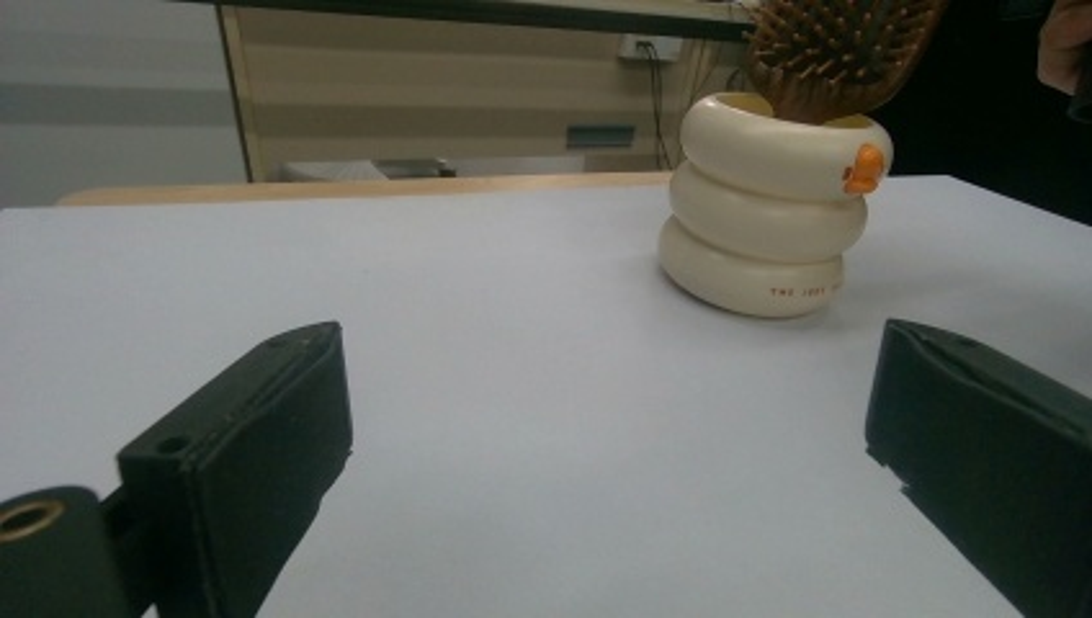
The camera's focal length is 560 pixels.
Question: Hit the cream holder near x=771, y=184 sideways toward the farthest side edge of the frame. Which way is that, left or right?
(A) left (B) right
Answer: A

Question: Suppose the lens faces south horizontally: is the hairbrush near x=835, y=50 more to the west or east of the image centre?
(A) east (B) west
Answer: B

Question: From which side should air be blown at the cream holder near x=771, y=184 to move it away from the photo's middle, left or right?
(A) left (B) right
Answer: A

